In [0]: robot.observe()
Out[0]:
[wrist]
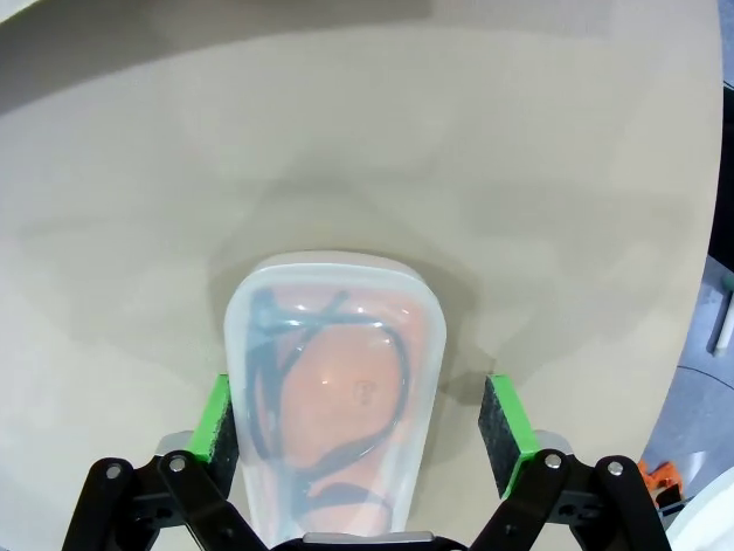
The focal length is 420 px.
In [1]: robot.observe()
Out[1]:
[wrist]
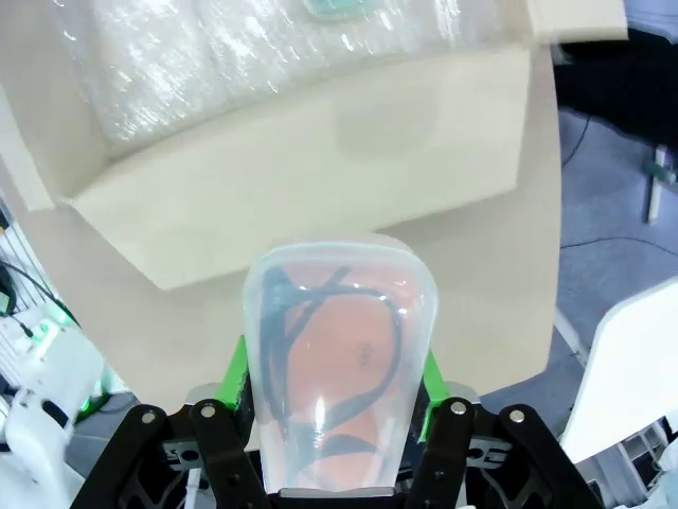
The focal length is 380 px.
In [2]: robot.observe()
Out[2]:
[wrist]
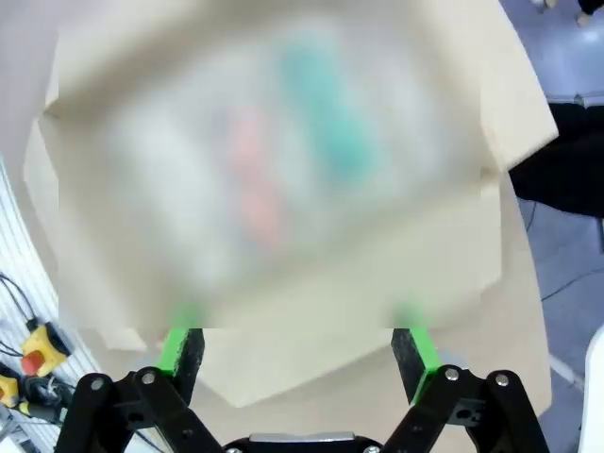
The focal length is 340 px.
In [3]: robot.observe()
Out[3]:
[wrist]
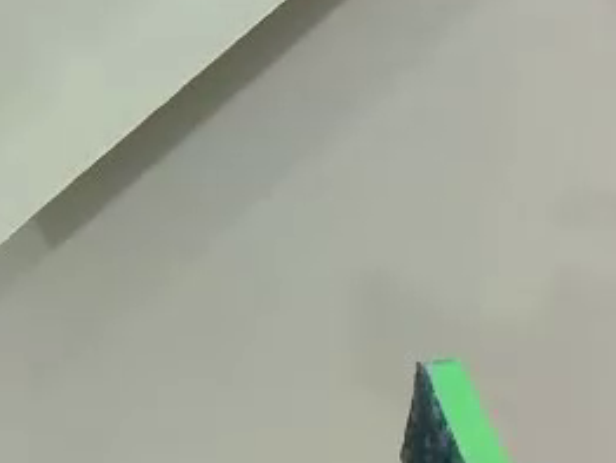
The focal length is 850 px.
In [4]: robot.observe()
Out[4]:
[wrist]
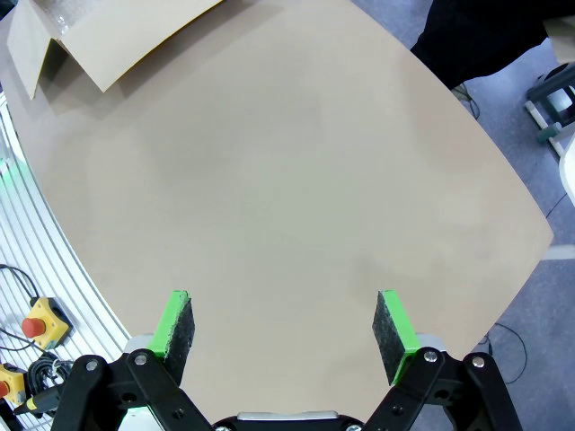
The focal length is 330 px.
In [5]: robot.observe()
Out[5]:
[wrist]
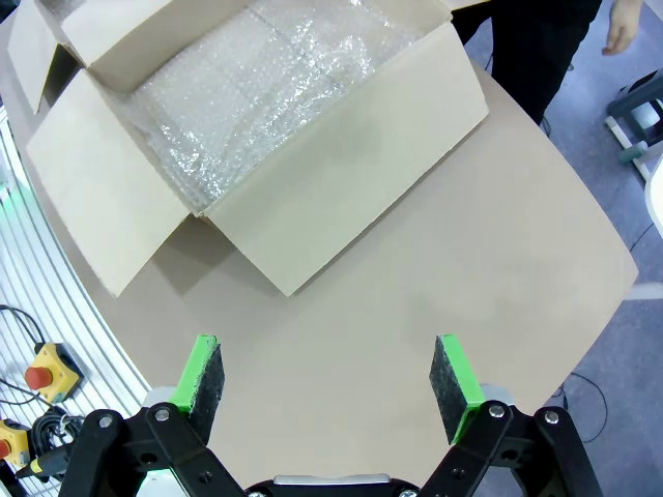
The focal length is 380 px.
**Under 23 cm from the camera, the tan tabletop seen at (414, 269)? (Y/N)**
N

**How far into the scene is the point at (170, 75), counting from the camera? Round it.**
44 cm

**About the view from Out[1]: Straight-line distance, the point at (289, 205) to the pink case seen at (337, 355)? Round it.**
18 cm

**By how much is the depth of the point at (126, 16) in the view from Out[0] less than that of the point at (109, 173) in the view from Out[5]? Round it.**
23 cm

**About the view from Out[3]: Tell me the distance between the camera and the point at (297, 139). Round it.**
42 cm

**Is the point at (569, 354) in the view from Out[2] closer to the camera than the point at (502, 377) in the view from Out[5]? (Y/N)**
N

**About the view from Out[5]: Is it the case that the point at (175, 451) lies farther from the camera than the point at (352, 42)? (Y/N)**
N

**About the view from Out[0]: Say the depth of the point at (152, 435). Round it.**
16 cm

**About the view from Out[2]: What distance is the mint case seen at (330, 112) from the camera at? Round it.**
34 cm

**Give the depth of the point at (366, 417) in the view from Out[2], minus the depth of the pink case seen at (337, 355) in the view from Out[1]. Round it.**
30 cm

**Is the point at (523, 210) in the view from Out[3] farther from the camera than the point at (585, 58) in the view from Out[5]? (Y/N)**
N

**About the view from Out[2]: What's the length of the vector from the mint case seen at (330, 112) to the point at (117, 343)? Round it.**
34 cm

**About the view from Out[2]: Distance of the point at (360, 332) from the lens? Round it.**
33 cm

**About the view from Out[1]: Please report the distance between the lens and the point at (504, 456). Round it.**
9 cm

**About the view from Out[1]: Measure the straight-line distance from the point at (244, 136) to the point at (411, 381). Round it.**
18 cm

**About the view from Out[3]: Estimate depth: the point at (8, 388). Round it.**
39 cm

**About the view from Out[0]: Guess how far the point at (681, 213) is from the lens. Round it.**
12 cm

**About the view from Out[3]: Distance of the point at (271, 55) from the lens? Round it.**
42 cm

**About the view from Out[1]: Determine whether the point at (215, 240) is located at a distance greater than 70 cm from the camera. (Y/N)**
N

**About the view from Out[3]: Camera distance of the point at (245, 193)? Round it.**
42 cm

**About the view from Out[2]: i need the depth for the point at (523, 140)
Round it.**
28 cm

